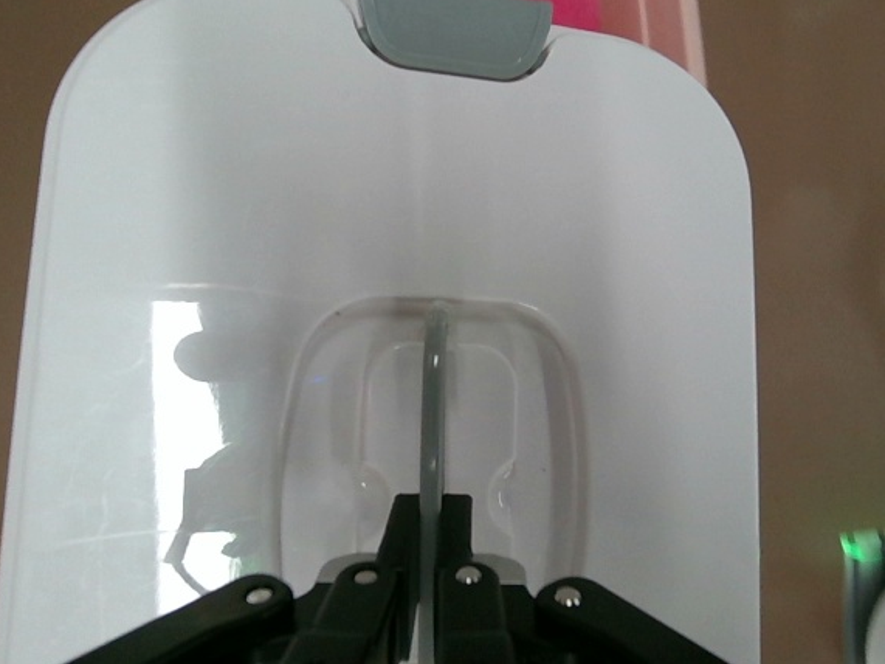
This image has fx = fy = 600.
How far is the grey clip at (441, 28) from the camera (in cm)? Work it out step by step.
True size ≈ 5.7 cm
Endpoints: (362, 15), (543, 46)
Size in the image = √((543 − 362)² + (46 − 15)²) = 184 px
Depth = focal length × true size / size in the image = 600 × 5.7 / 184 = 18.6 cm
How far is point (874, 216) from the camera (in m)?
0.588
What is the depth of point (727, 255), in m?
0.203
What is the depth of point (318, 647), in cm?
8.9
